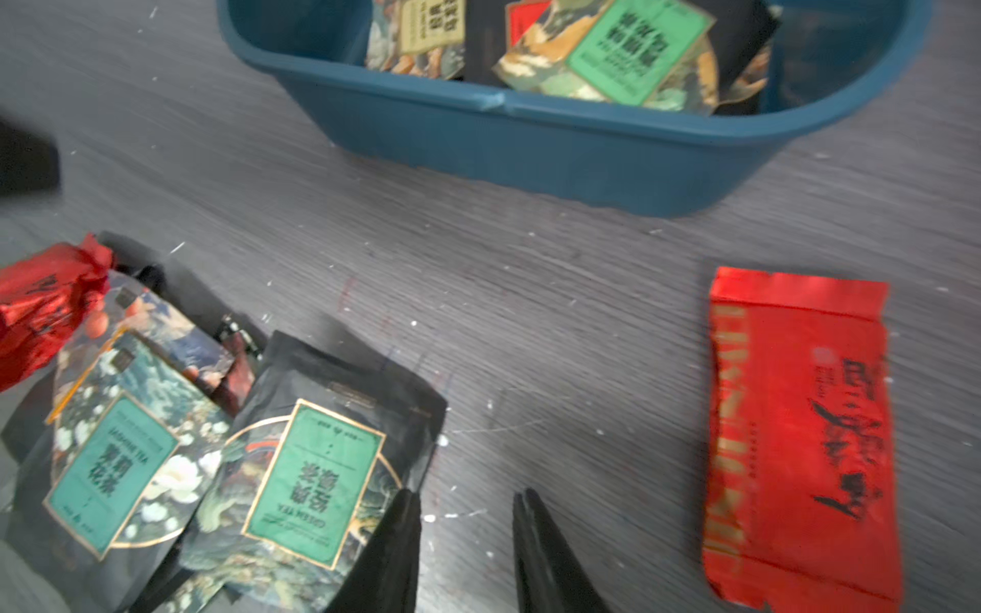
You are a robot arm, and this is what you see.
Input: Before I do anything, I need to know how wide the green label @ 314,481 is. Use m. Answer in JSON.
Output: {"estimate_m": 0.036}
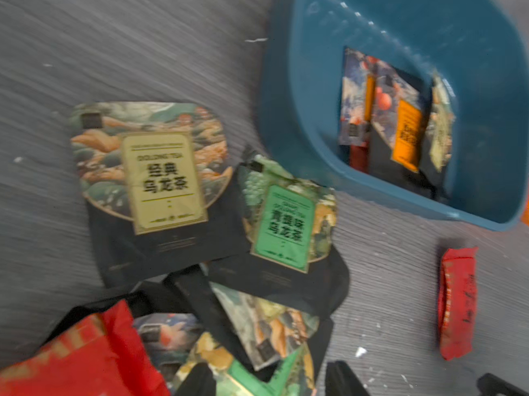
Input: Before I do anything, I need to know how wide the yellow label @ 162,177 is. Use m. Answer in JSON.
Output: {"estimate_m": 0.037}
